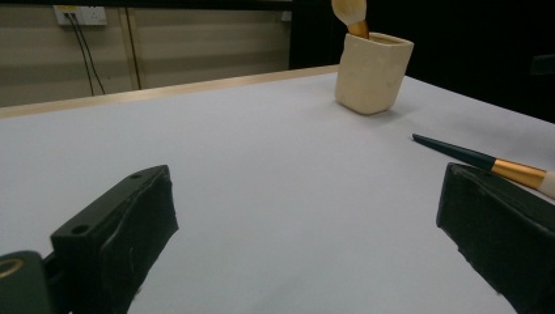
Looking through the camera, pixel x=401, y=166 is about 0.333 meters away.
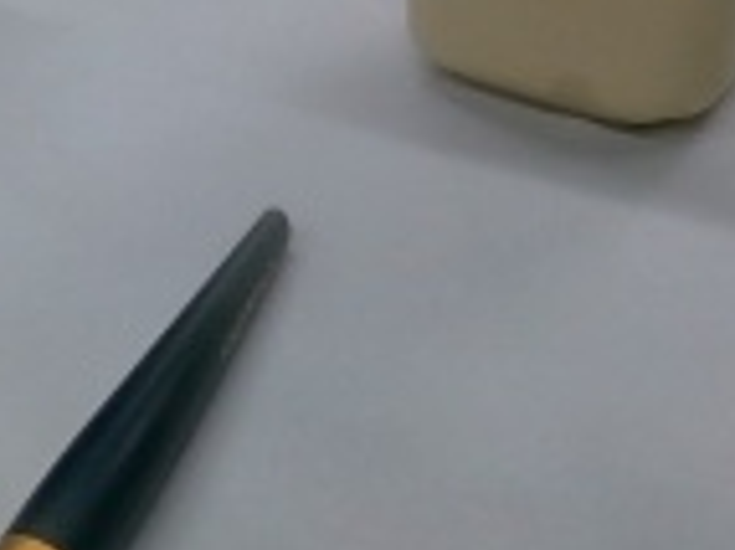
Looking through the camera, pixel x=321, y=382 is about 0.218 meters away.
